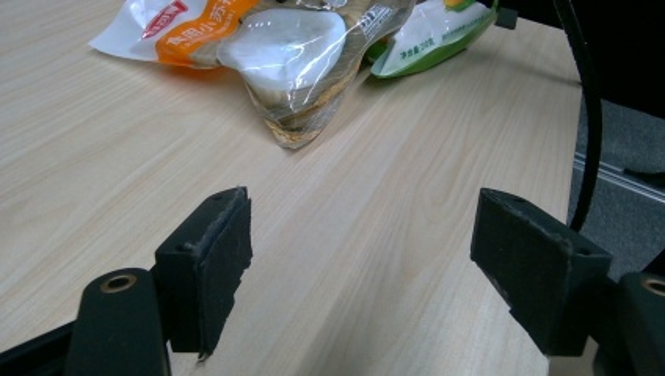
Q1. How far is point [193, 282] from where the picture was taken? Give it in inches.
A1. 2.6 inches

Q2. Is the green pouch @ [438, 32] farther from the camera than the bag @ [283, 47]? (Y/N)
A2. Y

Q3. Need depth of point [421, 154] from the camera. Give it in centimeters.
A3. 22.3 centimeters

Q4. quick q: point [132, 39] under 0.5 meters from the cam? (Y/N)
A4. Y

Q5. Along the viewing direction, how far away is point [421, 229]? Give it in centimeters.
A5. 18.6 centimeters

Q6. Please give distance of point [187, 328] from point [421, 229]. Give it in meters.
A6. 0.141 meters

